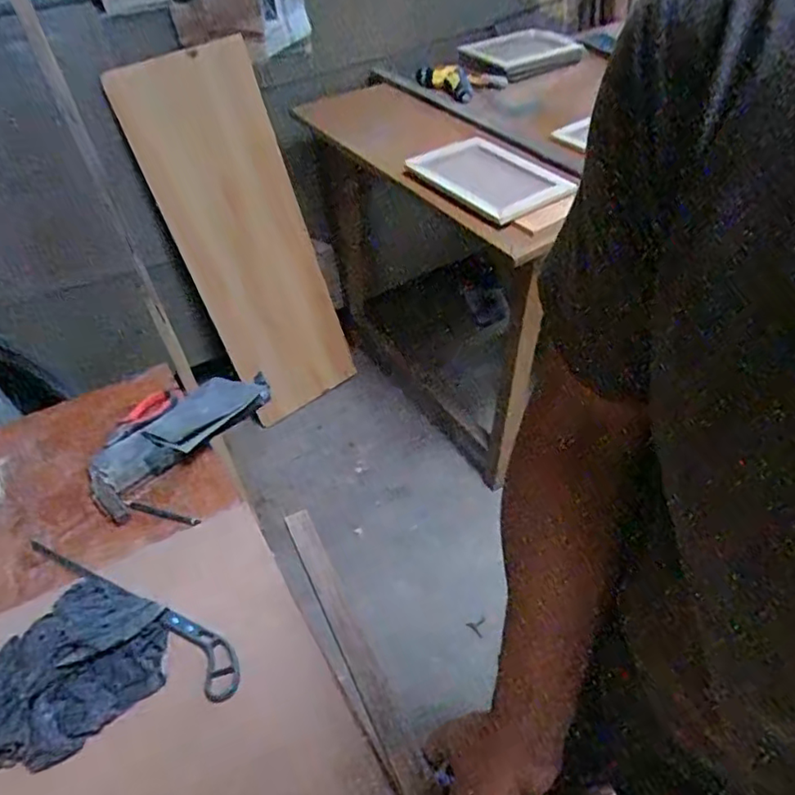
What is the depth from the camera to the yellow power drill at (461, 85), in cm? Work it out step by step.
Opposite edges: (420, 67), (504, 88)
Actual span parallel to the image plane ≈ 24.1 cm
Apparent span = √((504 − 420)² + (88 − 67)²) = 87 px
Focal length ≈ 600 px
Depth = focal length × actual span ÷ apparent span = 600 × 24.1 ÷ 87 = 166.2 cm
